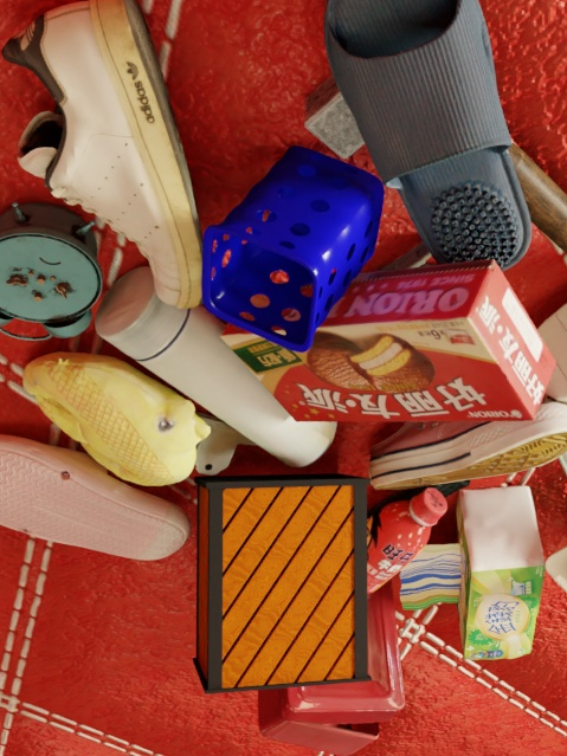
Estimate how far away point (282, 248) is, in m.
0.717
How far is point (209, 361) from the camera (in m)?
0.865
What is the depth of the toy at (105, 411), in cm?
91.3
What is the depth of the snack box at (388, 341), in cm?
82.7
